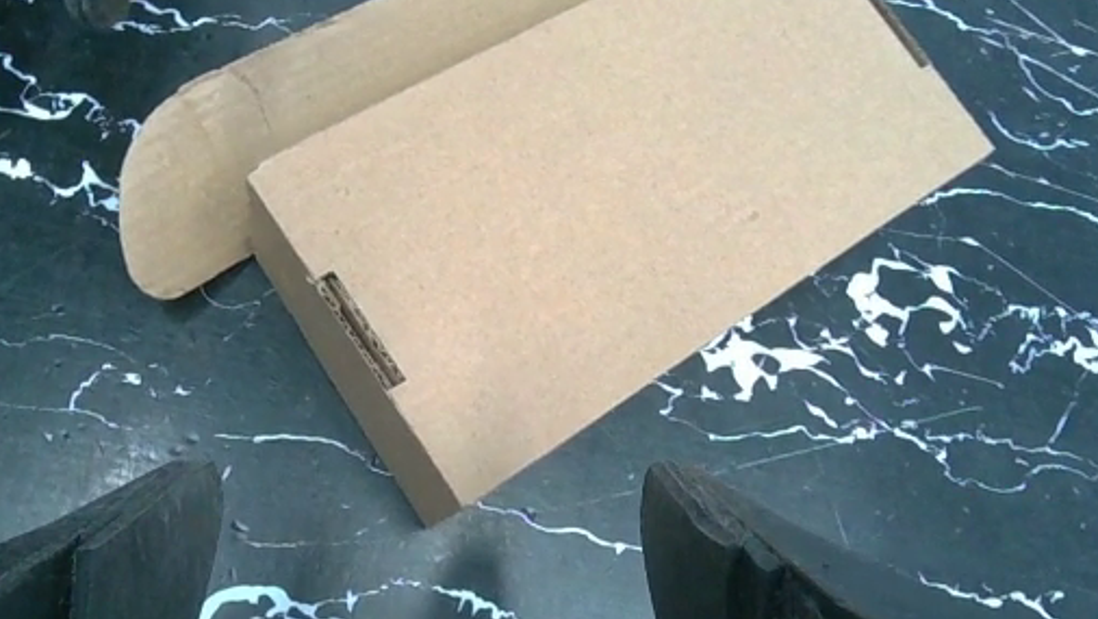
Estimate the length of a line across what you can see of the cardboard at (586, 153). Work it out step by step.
Physical size ≈ 9.1 cm
Endpoints: (509, 37), (710, 339)
Size in the image = sqrt((710 - 509)^2 + (339 - 37)^2) = 363 px
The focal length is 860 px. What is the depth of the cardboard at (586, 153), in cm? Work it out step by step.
Depth = focal length * physical size / size in the image = 860 * 9.1 / 363 = 21.6 cm
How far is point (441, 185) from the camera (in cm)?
20.1
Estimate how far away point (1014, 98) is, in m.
0.307
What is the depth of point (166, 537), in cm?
12.7
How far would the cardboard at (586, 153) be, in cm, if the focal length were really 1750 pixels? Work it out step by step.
Depth = focal length * physical size / size in the image = 1750 * 9.1 / 363 = 43.9 cm
